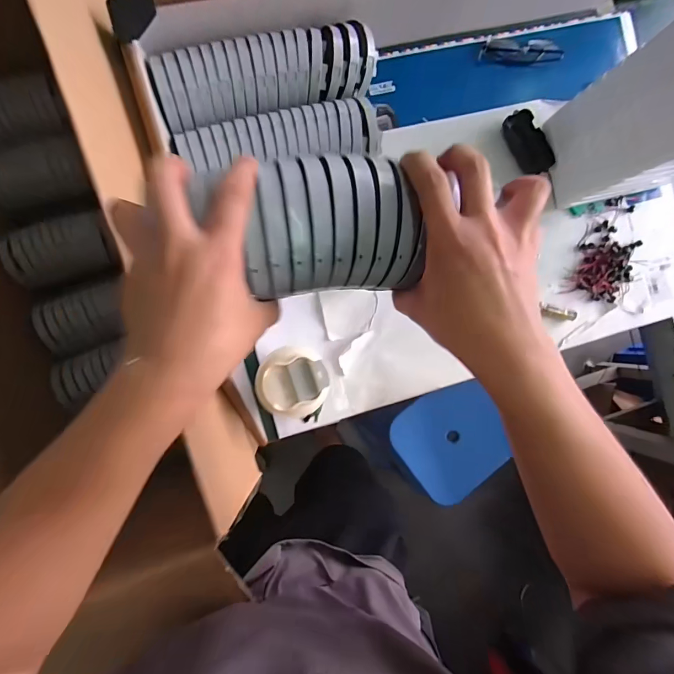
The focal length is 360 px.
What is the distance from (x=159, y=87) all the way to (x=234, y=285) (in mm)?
403

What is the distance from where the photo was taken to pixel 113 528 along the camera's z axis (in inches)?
9.76

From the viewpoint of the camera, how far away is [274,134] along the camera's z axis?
47.9 cm

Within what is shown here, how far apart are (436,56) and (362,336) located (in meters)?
0.49

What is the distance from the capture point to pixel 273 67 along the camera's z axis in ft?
1.60

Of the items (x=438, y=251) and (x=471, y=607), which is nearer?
(x=438, y=251)

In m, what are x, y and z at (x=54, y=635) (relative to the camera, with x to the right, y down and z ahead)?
(-0.191, 0.202, 0.242)

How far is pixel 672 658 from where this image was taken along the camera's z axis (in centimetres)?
19.4

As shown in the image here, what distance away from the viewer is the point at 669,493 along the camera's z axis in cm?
76.1

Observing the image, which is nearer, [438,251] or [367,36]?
[438,251]

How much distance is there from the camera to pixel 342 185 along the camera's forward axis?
50.3cm

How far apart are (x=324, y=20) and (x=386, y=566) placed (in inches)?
31.75

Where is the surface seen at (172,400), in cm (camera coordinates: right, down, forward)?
(-9.8, 3.8, 21.4)

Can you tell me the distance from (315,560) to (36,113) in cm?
82.2

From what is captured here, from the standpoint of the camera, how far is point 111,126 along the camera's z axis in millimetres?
402

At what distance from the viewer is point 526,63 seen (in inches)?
25.17

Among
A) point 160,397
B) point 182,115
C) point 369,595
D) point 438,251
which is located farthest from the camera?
point 182,115

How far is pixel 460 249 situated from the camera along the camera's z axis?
230mm

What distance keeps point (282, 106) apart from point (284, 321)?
31.4 centimetres

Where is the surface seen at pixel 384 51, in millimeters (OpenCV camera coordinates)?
(80, -478, 601)

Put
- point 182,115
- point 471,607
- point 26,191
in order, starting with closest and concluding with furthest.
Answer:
point 182,115
point 26,191
point 471,607

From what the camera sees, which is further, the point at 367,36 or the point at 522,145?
the point at 522,145

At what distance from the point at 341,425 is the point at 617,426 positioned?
79.8 cm
